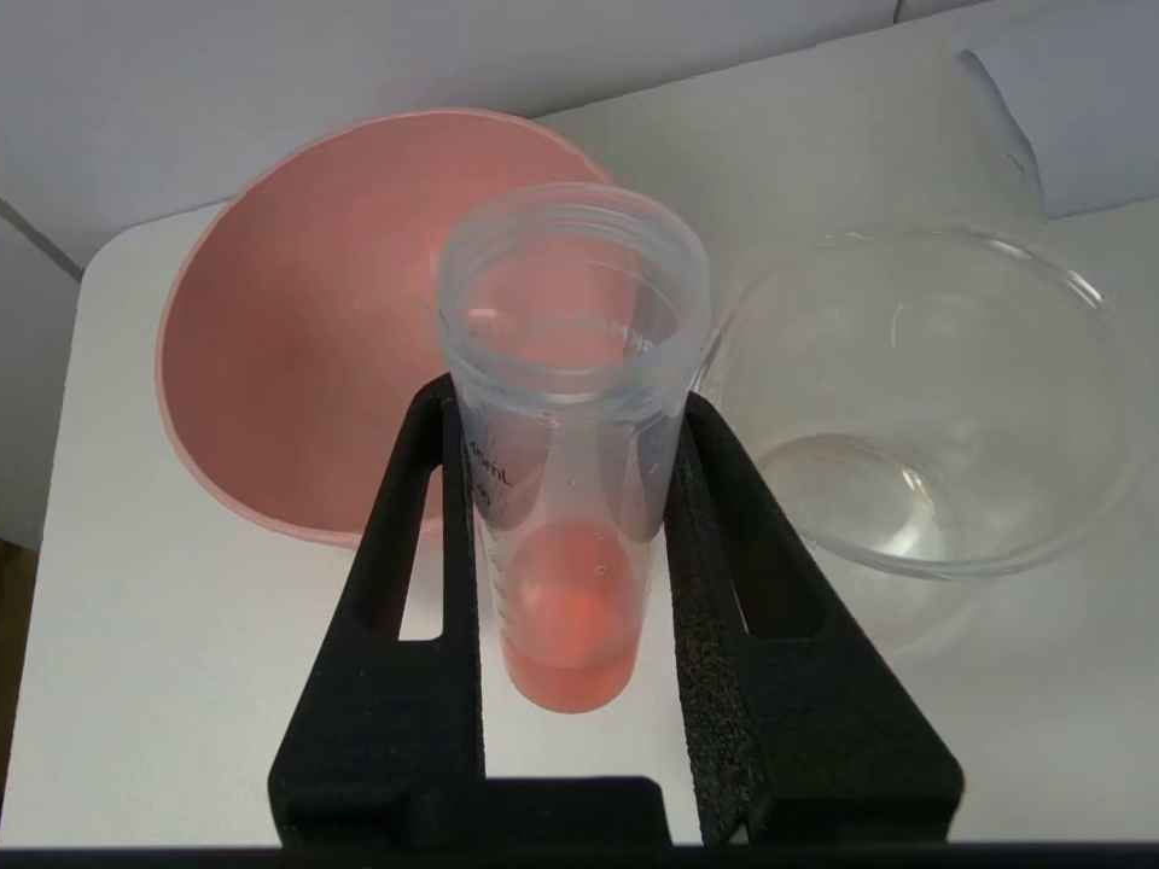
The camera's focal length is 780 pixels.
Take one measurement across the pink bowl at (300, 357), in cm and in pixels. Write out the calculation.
Actual size ≈ 14.5 cm
Edges: (209, 490), (473, 110)
Size in the image = sqrt((473 - 209)^2 + (490 - 110)^2) = 463 px
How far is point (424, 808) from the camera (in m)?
0.063
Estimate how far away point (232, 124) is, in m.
0.331
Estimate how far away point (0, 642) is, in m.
1.169
